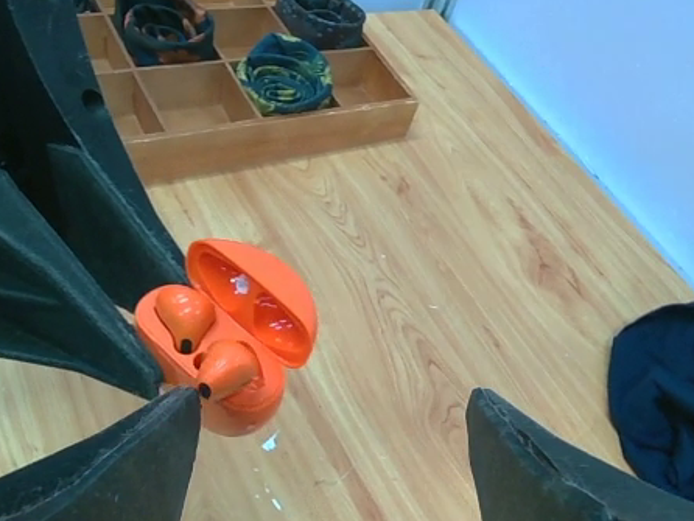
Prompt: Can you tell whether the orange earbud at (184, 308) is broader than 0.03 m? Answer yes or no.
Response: no

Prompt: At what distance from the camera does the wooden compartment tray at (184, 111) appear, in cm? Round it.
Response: 57 cm

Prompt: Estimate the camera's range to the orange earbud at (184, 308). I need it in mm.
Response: 163 mm

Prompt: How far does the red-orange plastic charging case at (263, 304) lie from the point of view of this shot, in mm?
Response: 167 mm

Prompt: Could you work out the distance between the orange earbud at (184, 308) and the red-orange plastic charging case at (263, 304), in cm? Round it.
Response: 2 cm

